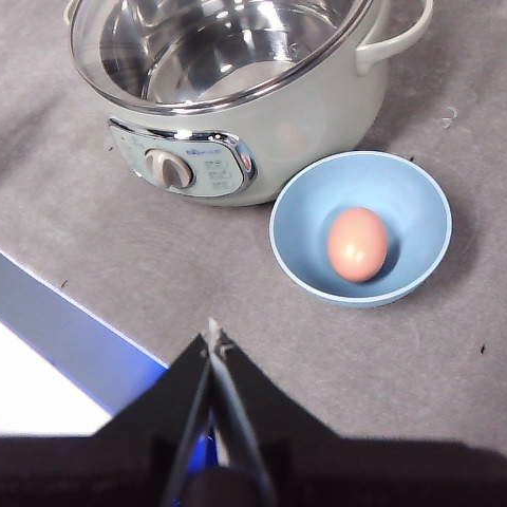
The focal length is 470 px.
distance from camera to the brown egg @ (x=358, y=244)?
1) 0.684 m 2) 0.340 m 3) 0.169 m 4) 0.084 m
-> 2
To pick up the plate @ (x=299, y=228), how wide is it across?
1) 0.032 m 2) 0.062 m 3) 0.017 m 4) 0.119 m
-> 4
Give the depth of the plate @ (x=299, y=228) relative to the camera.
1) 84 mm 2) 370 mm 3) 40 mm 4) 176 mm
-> 2
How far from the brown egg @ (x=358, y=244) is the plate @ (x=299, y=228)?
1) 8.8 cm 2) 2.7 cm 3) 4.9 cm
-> 3
